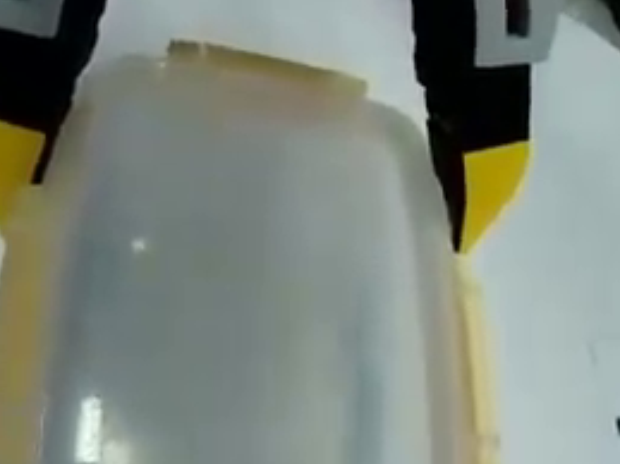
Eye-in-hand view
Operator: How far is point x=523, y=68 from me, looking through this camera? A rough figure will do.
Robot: Approximately 11 centimetres
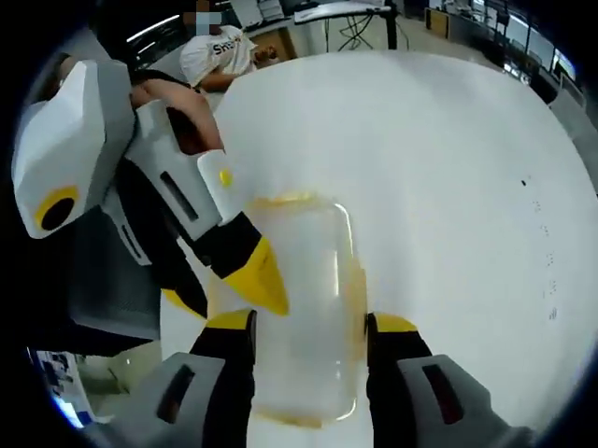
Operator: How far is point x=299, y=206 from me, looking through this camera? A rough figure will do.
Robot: Approximately 23 centimetres
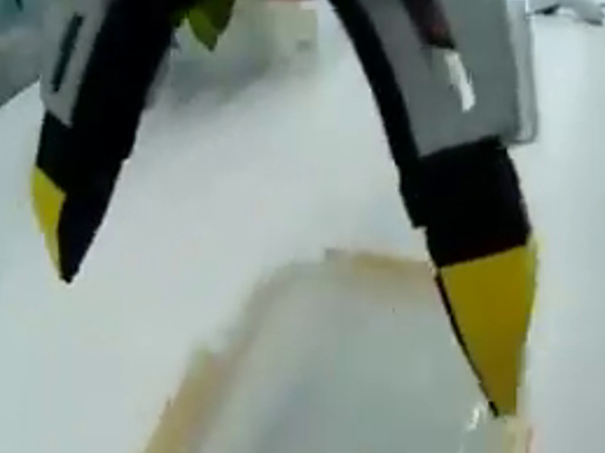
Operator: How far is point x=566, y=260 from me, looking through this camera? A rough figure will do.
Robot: Approximately 27 centimetres
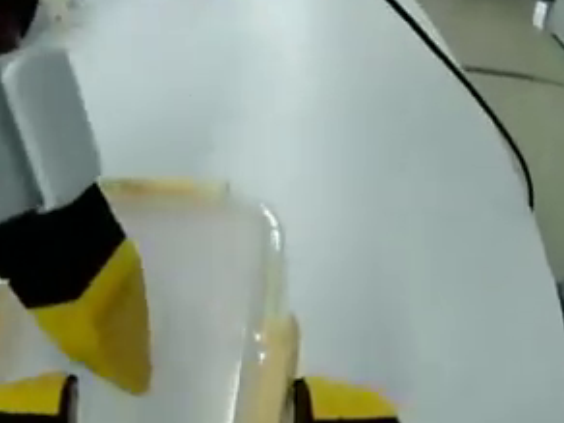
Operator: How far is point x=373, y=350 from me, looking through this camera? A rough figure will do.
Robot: Approximately 20 centimetres
